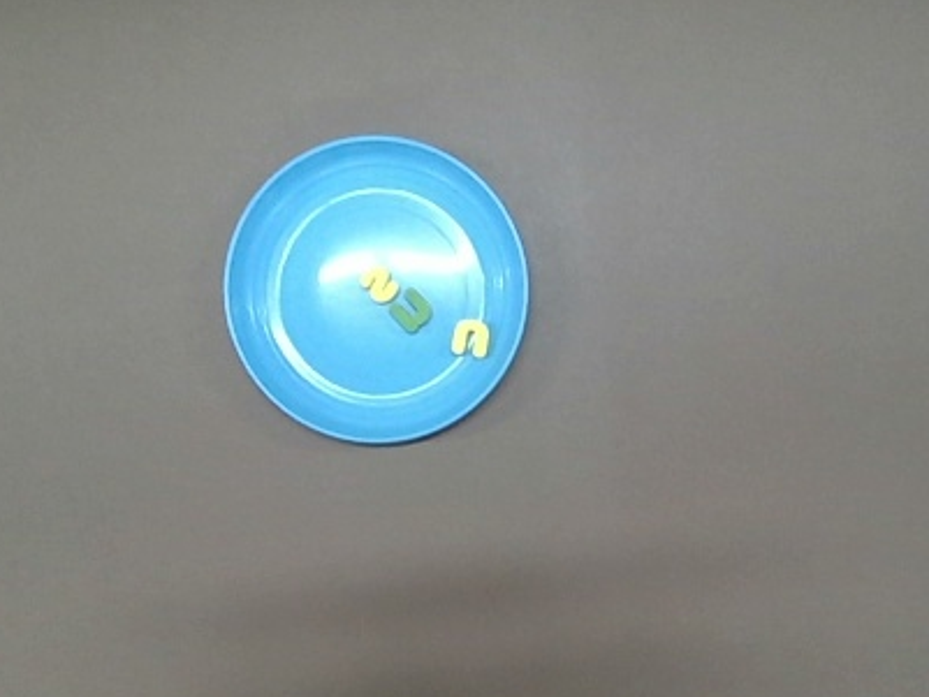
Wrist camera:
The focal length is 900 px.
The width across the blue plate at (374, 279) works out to 0.195 metres.
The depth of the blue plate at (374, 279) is 0.592 metres.
